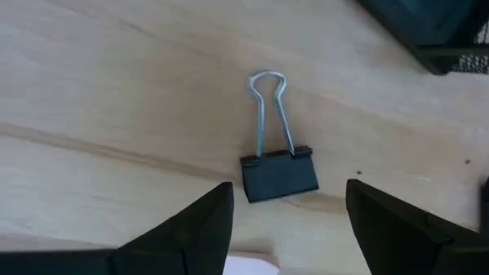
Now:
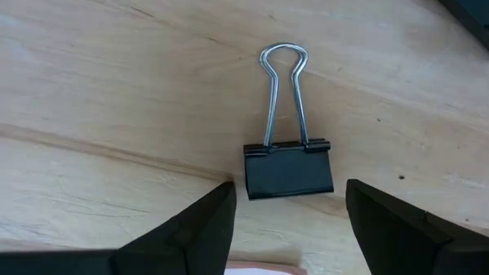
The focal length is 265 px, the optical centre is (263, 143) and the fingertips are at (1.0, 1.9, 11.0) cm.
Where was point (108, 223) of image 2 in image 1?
[96, 215]
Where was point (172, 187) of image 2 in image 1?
[159, 182]
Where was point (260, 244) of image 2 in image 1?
[237, 234]
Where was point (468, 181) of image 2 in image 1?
[414, 175]
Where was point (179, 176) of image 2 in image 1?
[165, 172]
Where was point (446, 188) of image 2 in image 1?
[397, 181]
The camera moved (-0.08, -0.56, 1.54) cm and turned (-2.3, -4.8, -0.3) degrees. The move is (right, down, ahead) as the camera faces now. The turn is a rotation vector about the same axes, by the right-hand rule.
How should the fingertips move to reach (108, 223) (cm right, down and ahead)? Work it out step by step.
Same point in image 1: (96, 215)
Lens distortion: small
With the camera's turn undone = (96, 215) rotated by (2.3, 4.8, 0.3) degrees = (127, 200)
Parallax in y = 200 - 223 = -23 px
Pixels from centre = 200 - 143 = 57 px
Depth = (focal length * move down - pixels from centre * move ahead) / parallax = (265 * (-0.56) - 57 * 1.54) / (-23) = (-148.4 - 87.78) / (-23) = -236.18 / (-23) = 10.3 cm
Right of the camera = (x - centre x) * depth / focal length = (108 - 263) * 10.3 / 265 = -6.0 cm
Down from the camera = (y - centre y) * depth / focal length = (223 - 143) * 10.3 / 265 = 3.1 cm
From the fingertips = (right, down, depth) - fingertips = (-6.0, 3.1, 10.3) - (1.0, 1.9, 11.0) = (-7.0, 1.2, -0.7) cm
If I closed now, would that point be between the fingertips? no
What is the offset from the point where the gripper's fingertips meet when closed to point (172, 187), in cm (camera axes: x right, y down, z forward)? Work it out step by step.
Same point in image 1: (159, 182)
Lens distortion: small
With the camera's turn undone = (159, 182) rotated by (2.3, 4.8, 0.3) degrees = (184, 170)
Parallax in y = 170 - 187 = -17 px
Pixels from centre = 170 - 143 = 27 px
Depth = (focal length * move down - pixels from centre * move ahead) / parallax = (265 * (-0.56) - 27 * 1.54) / (-17) = (-148.4 - 41.58) / (-17) = -189.98 / (-17) = 11.2 cm
Right of the camera = (x - centre x) * depth / focal length = (172 - 263) * 11.2 / 265 = -3.8 cm
Down from the camera = (y - centre y) * depth / focal length = (187 - 143) * 11.2 / 265 = 1.9 cm
From the fingertips = (right, down, depth) - fingertips = (-3.8, 1.9, 11.2) - (1.0, 1.9, 11.0) = (-4.8, 0.0, 0.2) cm
If I closed now, would that point be between the fingertips? maybe
